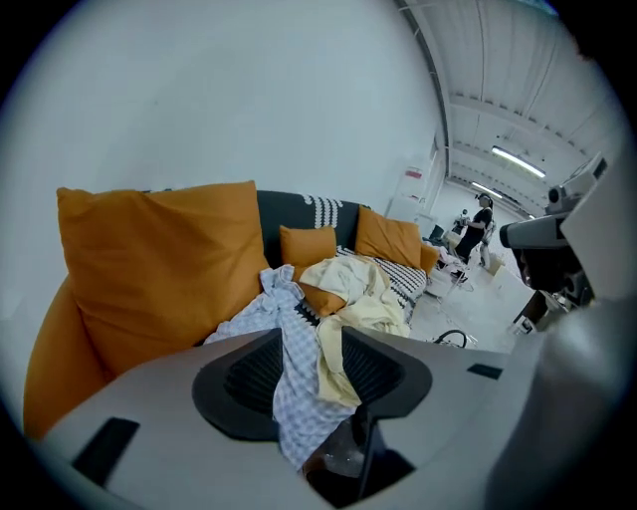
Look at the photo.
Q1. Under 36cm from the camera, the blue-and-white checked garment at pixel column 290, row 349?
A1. Yes

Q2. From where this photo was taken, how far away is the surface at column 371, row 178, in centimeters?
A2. Around 104.6cm

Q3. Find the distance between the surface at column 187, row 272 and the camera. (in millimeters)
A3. Around 240mm

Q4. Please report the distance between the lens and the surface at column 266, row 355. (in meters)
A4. Around 0.076m

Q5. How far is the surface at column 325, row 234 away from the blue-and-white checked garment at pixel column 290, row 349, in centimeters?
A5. Around 51.6cm

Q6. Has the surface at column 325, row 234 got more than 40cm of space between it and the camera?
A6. Yes

